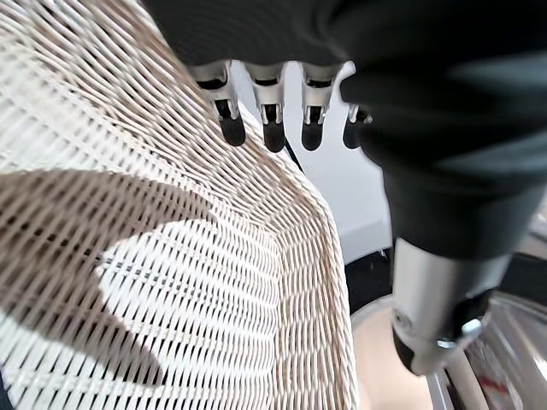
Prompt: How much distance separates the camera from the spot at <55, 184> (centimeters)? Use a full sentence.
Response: Along the camera's viewing axis, the spot at <55, 184> is 17.3cm out.

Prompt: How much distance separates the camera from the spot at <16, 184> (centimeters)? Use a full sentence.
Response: Along the camera's viewing axis, the spot at <16, 184> is 15.6cm out.

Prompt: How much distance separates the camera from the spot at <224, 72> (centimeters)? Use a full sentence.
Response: Along the camera's viewing axis, the spot at <224, 72> is 10.3cm out.

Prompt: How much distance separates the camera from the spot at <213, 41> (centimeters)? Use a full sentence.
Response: Along the camera's viewing axis, the spot at <213, 41> is 7.2cm out.

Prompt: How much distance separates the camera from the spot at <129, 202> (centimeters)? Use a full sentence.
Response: Along the camera's viewing axis, the spot at <129, 202> is 20.9cm out.

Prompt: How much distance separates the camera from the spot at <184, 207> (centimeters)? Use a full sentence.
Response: Along the camera's viewing axis, the spot at <184, 207> is 24.5cm out.

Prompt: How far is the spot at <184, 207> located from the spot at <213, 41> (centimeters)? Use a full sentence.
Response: The distance separating the spot at <184, 207> and the spot at <213, 41> is roughly 18.9cm.

